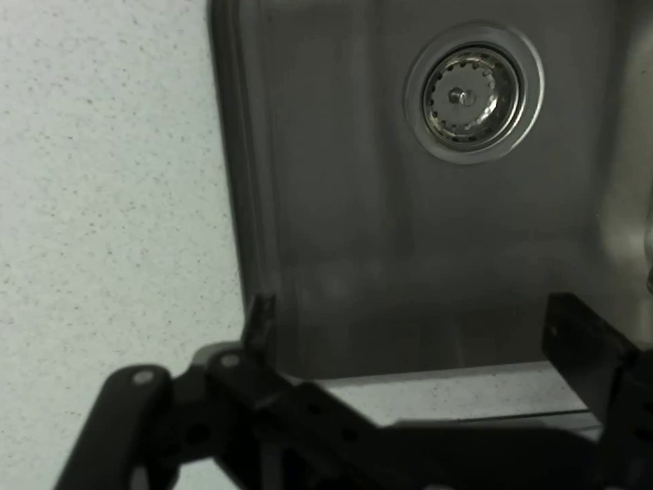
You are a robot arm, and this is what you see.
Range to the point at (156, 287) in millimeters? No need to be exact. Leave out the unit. 298
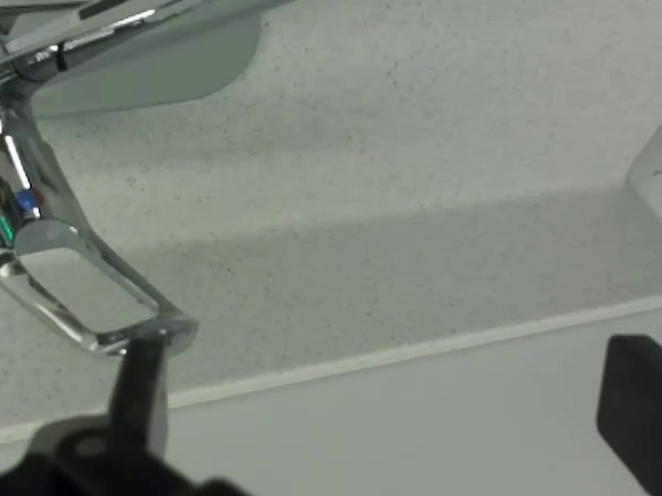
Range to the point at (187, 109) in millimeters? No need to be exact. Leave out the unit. 394
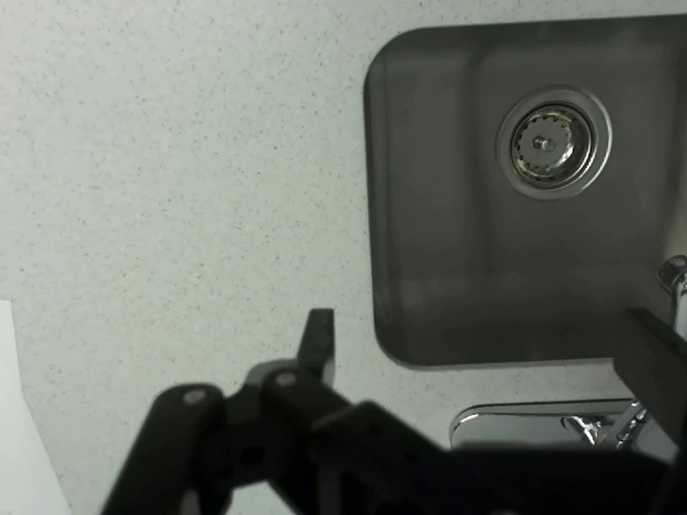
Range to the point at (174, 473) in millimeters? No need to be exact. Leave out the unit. 89
